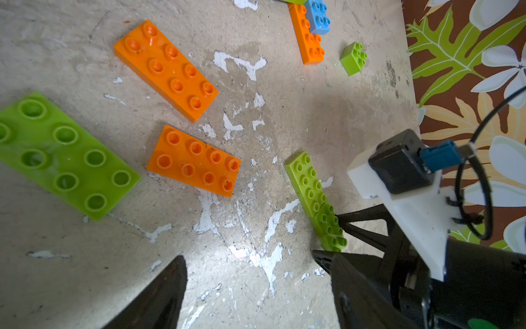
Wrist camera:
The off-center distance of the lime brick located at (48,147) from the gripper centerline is 10.7 centimetres to the left.
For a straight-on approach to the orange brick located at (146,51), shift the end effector 7.6 centimetres to the left and 9.4 centimetres up.
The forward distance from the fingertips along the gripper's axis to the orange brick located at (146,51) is 7.9 centimetres.
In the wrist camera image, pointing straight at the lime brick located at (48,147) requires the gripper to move up.
